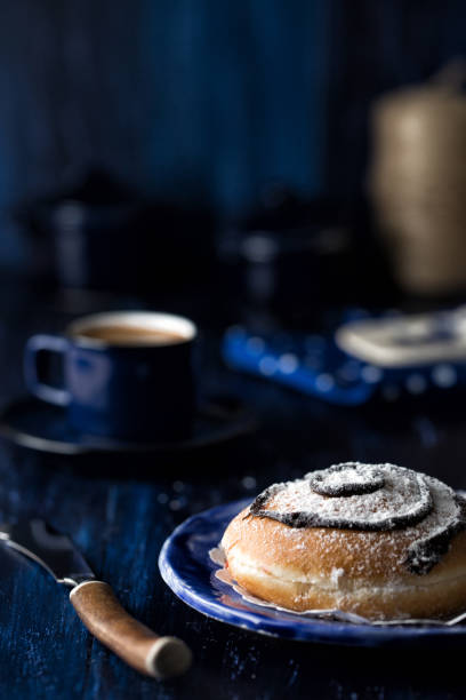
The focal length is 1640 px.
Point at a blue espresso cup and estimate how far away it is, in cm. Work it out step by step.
Pixel: (120, 375)
Edge pixels: (24, 362), (193, 384)
Size in pixels = √((193 - 24)² + (384 - 362)²) = 170 px
Actual size ≈ 8.5 cm
Distance = focal length × actual size / size in pixels = 1640 × 8.5 / 170 = 82.0 cm
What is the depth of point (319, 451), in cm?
86.0
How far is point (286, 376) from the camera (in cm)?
97.4
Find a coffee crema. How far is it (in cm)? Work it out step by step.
Pixel: (133, 335)
Edge pixels: (79, 332), (186, 339)
Size in pixels = √((186 - 79)² + (339 - 332)²) = 107 px
Actual size ≈ 5.8 cm
Distance = focal length × actual size / size in pixels = 1640 × 5.8 / 107 = 88.9 cm
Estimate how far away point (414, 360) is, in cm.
94.9
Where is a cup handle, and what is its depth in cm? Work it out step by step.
Pixel: (33, 367)
Edge pixels: (40, 334), (48, 403)
Size in pixels = √((48 - 40)² + (403 - 334)²) = 69 px
Actual size ≈ 3.6 cm
Distance = focal length × actual size / size in pixels = 1640 × 3.6 / 69 = 85.6 cm
